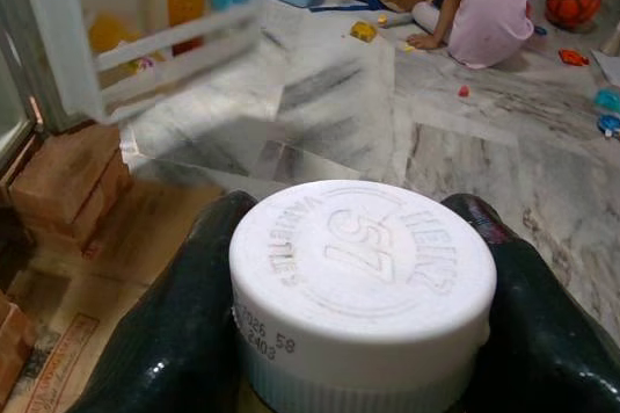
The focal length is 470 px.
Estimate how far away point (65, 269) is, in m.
0.852
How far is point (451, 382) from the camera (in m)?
0.063
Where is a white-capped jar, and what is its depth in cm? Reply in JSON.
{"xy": [364, 282], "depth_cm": 6.1}
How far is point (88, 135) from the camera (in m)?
0.809
